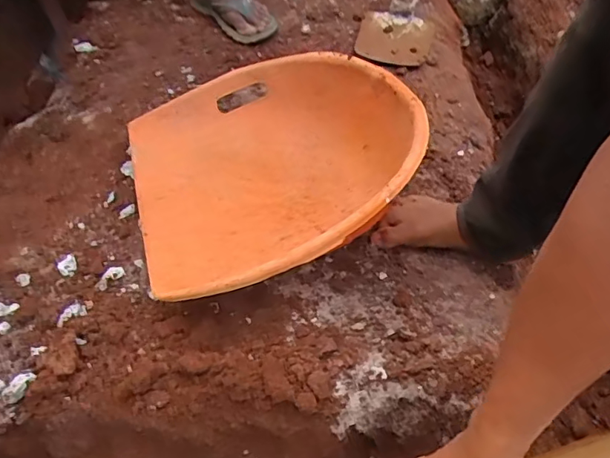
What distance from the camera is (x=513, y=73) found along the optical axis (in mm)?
1414

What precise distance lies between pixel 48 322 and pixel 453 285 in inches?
20.95

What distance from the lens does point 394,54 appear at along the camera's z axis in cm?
108.4

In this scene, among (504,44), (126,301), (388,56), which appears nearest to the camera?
(126,301)

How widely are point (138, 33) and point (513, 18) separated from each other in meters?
1.032

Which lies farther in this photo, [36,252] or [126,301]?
[36,252]

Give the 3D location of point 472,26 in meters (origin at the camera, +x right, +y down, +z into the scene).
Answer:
(0.518, -0.627, 1.614)

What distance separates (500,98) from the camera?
58.67 inches

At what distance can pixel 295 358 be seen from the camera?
0.599m

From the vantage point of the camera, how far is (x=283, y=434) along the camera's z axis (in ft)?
1.904

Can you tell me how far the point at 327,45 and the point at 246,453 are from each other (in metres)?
0.866

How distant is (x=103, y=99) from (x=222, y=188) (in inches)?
16.93

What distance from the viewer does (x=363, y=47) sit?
3.550 feet

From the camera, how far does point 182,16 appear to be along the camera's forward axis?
1323 mm

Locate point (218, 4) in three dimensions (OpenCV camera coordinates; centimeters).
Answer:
(-20.5, -53.0, 123.2)

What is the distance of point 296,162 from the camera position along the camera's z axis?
2.811 feet

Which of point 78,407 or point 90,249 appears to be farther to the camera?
point 90,249

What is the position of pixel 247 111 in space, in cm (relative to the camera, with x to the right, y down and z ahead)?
(-9.7, -19.7, 87.7)

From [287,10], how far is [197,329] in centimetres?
87.6

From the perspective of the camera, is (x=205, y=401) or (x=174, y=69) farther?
(x=174, y=69)

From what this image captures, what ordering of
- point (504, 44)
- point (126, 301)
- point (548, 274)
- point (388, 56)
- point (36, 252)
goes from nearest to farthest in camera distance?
point (548, 274)
point (126, 301)
point (36, 252)
point (388, 56)
point (504, 44)

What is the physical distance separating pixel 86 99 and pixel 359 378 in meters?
0.804

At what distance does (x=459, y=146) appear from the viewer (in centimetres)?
92.8
